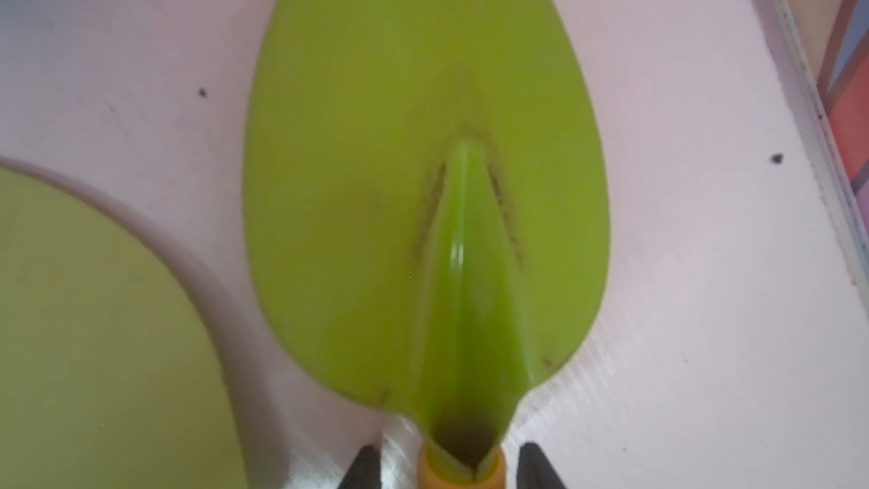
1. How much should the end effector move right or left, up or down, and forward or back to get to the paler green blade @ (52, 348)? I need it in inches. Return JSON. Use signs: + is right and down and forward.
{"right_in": -3.0, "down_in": -1.5, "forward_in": -0.2}
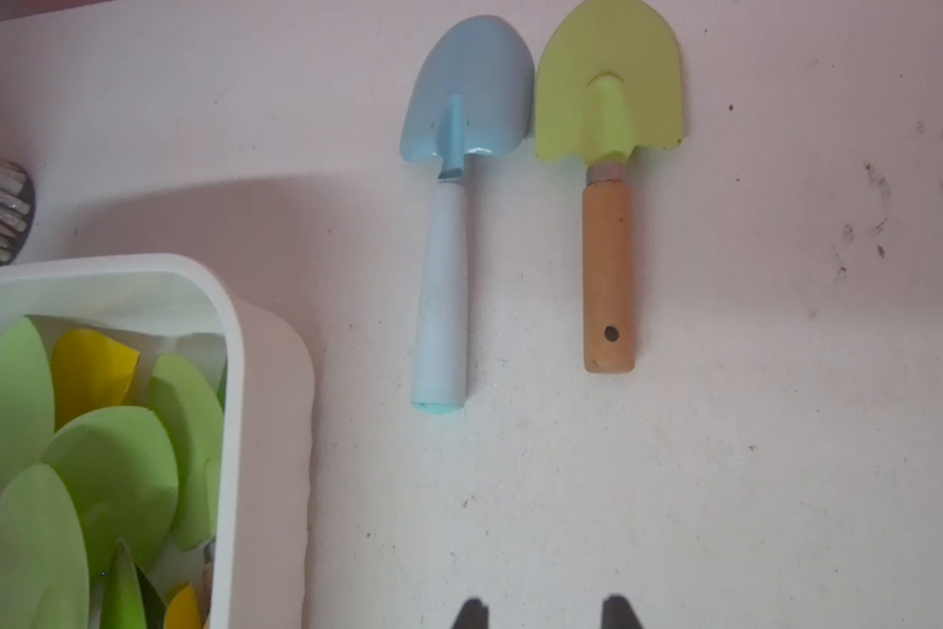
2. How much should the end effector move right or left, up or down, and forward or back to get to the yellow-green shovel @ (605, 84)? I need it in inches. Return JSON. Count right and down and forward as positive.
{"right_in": 1.1, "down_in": -3.2, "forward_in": 8.2}
